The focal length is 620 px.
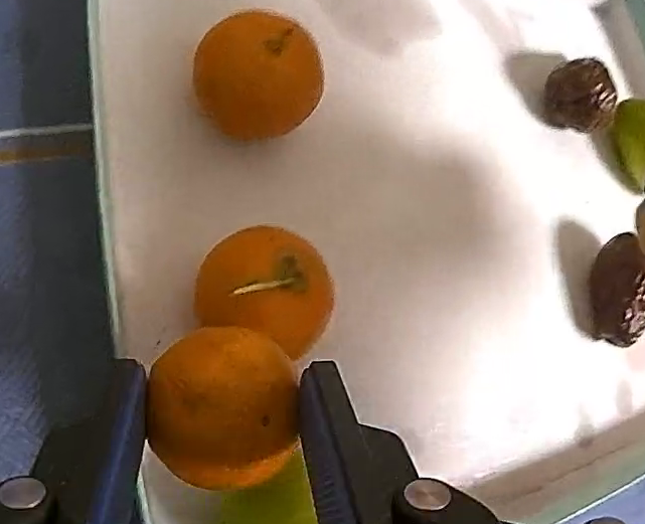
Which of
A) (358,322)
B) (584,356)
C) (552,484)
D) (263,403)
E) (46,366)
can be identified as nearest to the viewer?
(263,403)

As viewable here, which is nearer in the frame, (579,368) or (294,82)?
(294,82)

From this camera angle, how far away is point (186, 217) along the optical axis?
6.76 inches

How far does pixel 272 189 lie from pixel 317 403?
0.313 feet

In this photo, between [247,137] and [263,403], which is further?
[247,137]

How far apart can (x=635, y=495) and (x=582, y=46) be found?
21.9 cm

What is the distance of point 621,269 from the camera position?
224 mm

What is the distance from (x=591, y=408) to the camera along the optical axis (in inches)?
8.95

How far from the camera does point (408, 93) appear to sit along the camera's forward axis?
0.223 m

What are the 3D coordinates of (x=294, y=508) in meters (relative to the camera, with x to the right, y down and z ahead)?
(-0.005, 0.057, 0.134)

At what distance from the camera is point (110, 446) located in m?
0.086

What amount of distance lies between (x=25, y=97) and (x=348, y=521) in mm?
146

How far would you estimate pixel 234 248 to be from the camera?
0.151 metres

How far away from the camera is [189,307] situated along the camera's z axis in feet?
0.544

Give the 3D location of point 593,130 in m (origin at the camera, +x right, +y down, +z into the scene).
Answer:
(0.119, -0.054, 0.247)

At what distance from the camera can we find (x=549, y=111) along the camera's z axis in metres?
0.251

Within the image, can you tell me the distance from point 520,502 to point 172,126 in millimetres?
172

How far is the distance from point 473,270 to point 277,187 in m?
0.077

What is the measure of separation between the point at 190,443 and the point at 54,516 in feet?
0.139

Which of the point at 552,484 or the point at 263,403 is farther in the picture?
the point at 552,484

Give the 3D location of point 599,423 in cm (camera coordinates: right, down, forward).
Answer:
(11.4, 6.6, 22.8)

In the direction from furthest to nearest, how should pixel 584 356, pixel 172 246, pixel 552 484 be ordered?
pixel 584 356
pixel 552 484
pixel 172 246

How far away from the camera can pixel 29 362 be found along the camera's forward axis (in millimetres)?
145
